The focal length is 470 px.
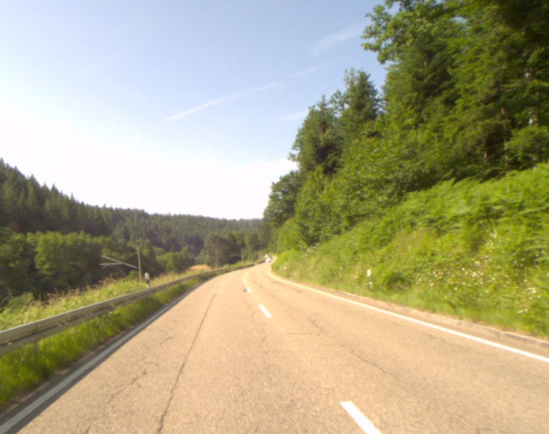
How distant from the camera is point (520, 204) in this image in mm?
12682

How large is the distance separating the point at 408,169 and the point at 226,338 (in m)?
19.7

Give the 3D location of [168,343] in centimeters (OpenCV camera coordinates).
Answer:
(-229, 269, 962)

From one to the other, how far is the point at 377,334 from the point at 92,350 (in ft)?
19.4

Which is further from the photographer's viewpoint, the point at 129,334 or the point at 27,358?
the point at 129,334

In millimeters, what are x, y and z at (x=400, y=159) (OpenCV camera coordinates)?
(6322, -2904, 26542)

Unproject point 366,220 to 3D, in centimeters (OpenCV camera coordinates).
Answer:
(484, 27, 2717)

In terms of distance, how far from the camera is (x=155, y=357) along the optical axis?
320 inches

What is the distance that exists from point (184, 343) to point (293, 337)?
2.33m

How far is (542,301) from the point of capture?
9.77 metres

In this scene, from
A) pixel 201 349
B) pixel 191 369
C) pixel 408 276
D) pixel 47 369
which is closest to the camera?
pixel 47 369

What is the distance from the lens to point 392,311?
576 inches

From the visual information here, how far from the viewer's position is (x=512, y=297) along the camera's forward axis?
36.2 feet

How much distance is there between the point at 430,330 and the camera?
10.7 meters

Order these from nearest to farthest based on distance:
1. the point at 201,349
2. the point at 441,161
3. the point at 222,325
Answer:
the point at 201,349, the point at 222,325, the point at 441,161

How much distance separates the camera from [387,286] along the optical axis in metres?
16.8

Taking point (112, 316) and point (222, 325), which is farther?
point (222, 325)

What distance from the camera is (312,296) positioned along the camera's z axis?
20584 millimetres

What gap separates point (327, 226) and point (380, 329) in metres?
34.0

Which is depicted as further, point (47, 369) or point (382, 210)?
point (382, 210)

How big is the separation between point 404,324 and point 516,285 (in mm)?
2511

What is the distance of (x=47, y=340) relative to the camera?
711 centimetres

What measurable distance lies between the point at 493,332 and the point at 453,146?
18161mm
